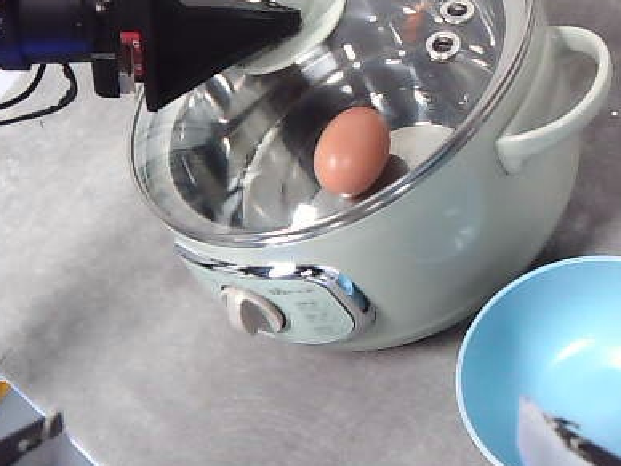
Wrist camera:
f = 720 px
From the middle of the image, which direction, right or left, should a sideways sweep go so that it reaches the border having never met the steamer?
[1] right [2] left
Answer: [2] left
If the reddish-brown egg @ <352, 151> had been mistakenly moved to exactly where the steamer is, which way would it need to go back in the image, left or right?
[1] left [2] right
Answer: [1] left
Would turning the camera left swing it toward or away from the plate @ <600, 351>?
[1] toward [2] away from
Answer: [2] away from
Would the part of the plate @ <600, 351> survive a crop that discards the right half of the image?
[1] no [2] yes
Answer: [1] no
